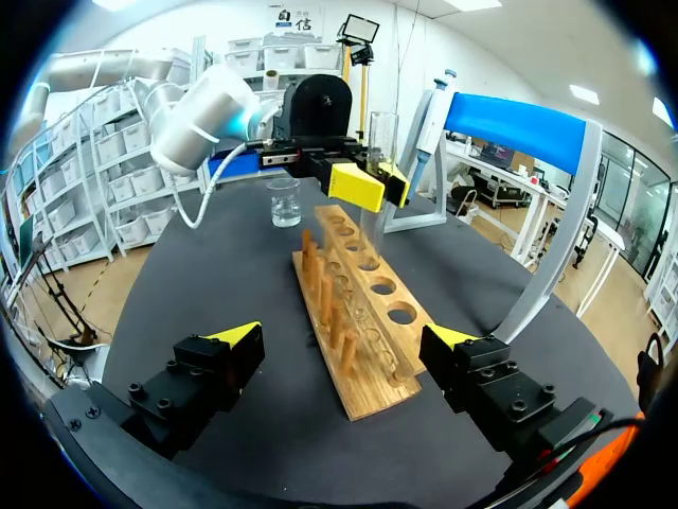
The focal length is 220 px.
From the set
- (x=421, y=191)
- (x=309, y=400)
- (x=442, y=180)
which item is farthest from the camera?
(x=421, y=191)

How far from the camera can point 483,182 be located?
104.27 inches

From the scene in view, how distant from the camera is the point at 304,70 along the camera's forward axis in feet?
4.314

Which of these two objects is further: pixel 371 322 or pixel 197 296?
pixel 197 296

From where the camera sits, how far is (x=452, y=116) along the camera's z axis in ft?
0.853

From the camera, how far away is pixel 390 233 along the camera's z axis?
1.355 feet

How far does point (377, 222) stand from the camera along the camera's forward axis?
0.567 ft

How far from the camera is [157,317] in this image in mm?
216

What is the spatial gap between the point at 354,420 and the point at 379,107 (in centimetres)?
268.2

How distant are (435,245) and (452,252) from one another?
3.5 centimetres

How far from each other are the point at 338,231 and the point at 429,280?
15.7 centimetres

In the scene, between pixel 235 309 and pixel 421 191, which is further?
pixel 421 191

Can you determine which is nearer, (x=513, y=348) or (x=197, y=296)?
(x=513, y=348)

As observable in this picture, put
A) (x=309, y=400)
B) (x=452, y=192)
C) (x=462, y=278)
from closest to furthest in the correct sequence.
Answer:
(x=309, y=400)
(x=462, y=278)
(x=452, y=192)

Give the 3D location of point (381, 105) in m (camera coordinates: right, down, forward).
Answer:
(0.435, -1.613, 2.155)

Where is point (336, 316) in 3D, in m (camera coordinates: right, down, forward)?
(-0.006, 0.055, 0.172)

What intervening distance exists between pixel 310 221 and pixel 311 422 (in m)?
0.364

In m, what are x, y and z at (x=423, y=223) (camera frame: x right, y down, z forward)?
(0.163, -0.049, 0.436)

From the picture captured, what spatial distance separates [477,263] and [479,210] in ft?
6.820

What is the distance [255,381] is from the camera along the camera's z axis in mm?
175

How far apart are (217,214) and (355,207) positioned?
332 millimetres

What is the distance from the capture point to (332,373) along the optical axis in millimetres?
178

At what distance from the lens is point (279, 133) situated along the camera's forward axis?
0.219m
